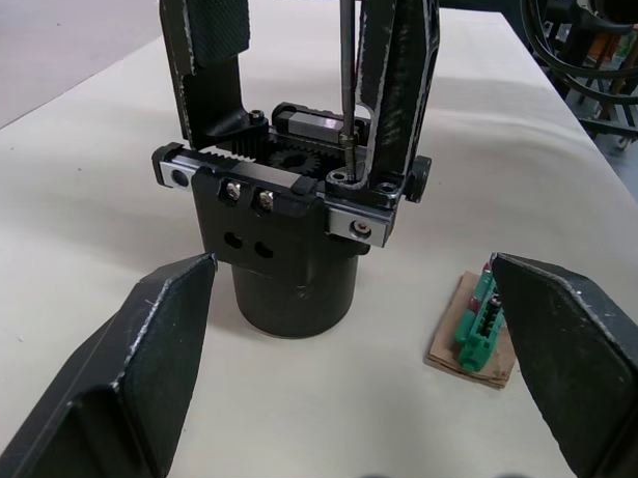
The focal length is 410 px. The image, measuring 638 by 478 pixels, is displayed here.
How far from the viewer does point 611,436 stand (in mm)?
61

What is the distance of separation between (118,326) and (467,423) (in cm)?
11.1

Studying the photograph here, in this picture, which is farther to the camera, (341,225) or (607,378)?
(341,225)

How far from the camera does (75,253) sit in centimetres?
18.0

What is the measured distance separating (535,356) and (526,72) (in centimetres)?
39.0

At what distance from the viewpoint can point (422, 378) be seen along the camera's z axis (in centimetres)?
14.0

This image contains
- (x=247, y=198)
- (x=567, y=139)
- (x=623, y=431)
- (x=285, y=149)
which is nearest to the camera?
(x=623, y=431)

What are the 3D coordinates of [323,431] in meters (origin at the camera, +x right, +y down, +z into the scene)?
(0.001, 0.060, 0.125)

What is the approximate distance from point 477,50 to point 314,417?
43.9 cm

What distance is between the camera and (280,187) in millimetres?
105

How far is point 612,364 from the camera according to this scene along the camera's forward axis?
61mm

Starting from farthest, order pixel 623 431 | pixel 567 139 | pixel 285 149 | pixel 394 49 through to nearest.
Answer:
pixel 567 139, pixel 285 149, pixel 394 49, pixel 623 431

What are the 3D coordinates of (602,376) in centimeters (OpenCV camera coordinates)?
(4.5, 2.2, 6.3)

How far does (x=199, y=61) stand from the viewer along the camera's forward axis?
109mm

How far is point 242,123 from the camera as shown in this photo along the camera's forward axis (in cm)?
13.7

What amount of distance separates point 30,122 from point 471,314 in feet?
0.988

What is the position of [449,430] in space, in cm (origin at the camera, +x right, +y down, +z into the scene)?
(4.1, 6.0, 12.7)

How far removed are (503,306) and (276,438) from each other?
0.077 metres

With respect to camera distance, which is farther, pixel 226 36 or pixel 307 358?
pixel 307 358

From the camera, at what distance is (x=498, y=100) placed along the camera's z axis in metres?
0.333

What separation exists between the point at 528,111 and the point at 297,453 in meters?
0.307

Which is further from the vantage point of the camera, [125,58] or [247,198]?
[125,58]

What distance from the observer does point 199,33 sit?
10.5cm
